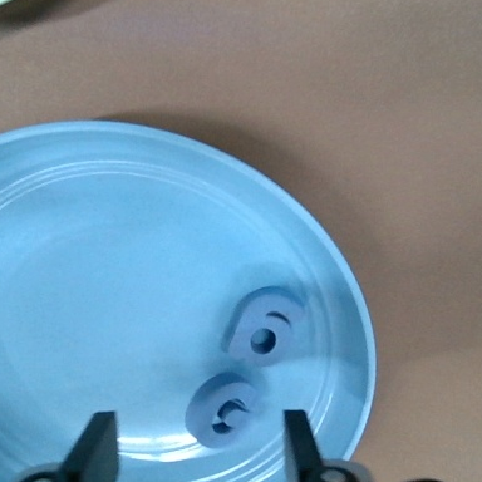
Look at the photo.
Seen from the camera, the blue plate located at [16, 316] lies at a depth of 8.0 in.
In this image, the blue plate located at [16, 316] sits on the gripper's left.
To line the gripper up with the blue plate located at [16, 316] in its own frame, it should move 3.1 in left and 1.1 in up.
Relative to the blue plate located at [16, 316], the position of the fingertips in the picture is lower.
